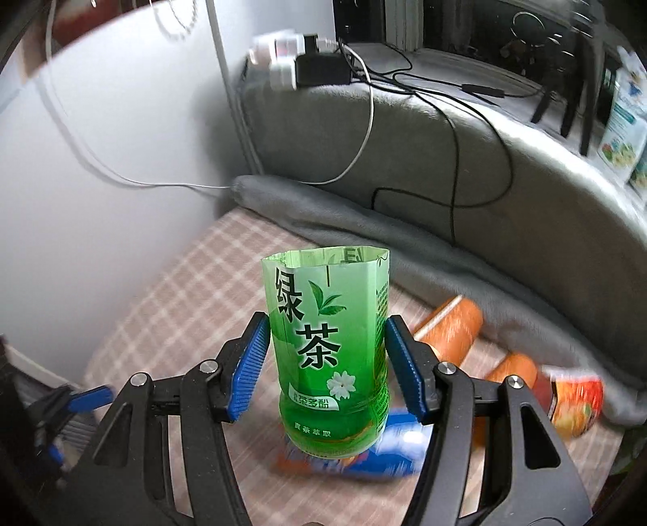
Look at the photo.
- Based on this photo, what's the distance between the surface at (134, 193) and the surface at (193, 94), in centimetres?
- 18.3 centimetres.
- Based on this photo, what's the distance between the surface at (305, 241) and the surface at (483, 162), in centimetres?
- 25.1 centimetres.
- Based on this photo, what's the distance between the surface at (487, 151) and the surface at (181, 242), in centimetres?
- 48.2 centimetres.
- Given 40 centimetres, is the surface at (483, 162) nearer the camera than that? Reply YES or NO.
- YES.
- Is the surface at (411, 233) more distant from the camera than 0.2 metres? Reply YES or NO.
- YES.
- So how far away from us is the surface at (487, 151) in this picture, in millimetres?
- 167 millimetres.
